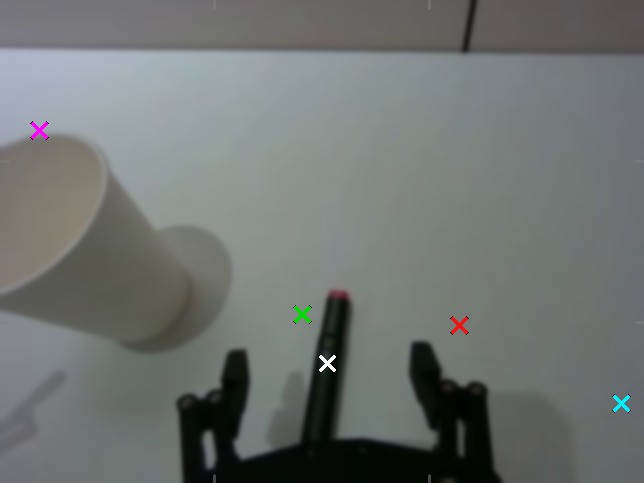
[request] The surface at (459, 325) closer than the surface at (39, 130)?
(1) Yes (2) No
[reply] 1
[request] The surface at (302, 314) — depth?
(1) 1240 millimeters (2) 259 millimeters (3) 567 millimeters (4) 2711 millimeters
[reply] 2
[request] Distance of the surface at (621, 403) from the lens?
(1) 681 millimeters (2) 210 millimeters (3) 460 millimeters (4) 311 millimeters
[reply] 2
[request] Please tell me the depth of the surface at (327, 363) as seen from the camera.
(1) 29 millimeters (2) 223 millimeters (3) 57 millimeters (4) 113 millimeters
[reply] 2
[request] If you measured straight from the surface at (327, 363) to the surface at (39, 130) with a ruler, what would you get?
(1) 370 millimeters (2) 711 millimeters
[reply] 1
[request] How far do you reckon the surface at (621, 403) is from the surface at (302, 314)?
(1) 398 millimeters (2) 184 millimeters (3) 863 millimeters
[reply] 2
